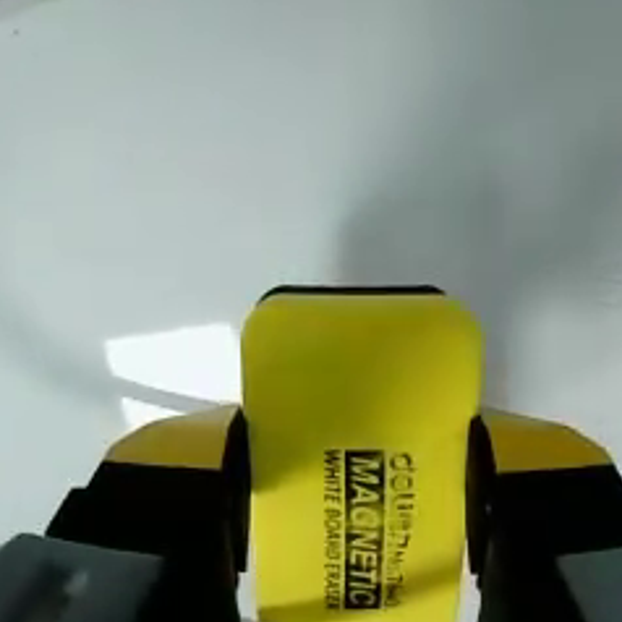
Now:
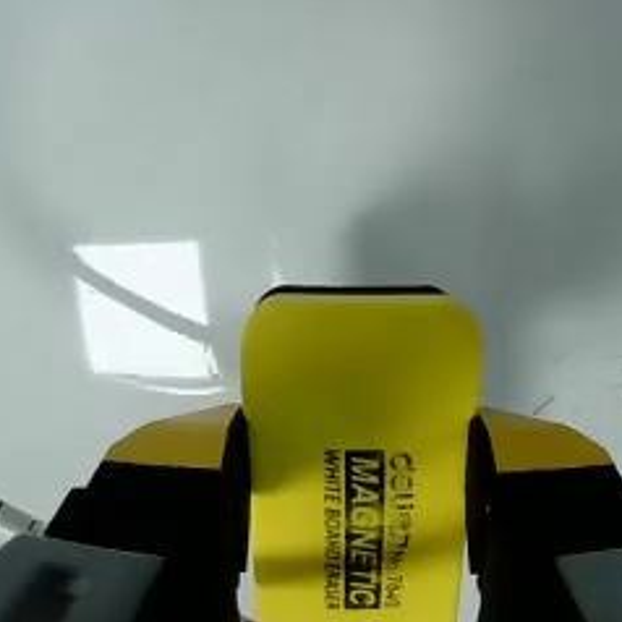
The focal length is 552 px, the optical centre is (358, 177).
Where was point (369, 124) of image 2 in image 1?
hidden
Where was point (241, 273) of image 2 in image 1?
hidden
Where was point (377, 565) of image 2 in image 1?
moved
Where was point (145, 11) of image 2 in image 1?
[177, 409]
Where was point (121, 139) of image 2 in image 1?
hidden
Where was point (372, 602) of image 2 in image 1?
moved
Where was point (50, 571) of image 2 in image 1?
on the gripper
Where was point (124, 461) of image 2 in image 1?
on the gripper
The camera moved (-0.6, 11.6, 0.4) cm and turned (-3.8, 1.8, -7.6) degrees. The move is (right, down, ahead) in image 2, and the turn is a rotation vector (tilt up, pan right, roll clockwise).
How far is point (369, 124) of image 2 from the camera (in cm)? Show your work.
In image 1: hidden, so can't triangulate
Depth by eye ≈ 17.2 cm
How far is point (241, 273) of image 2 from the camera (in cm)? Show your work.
In image 1: hidden, so can't triangulate
Depth by eye ≈ 17.4 cm
